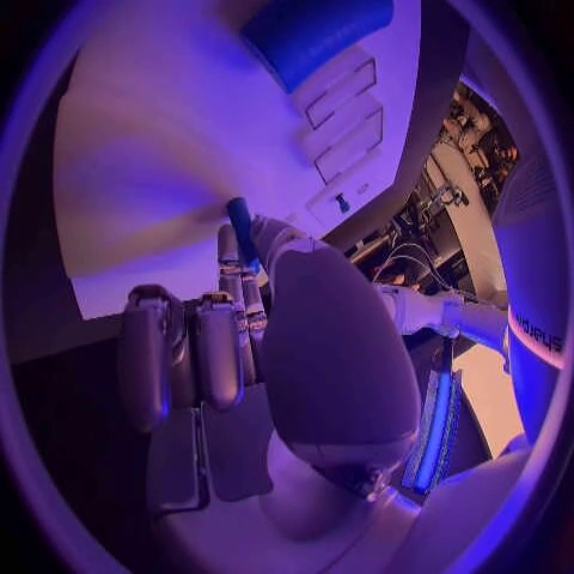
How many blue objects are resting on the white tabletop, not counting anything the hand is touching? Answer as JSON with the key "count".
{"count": 2}
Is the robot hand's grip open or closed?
The thumb and a finger are closed around a small blue cylinder.
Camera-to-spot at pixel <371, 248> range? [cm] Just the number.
152.7
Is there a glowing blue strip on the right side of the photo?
Yes, there is.
